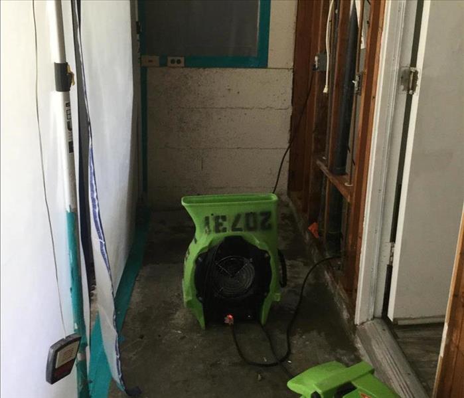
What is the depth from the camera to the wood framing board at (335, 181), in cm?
253.1
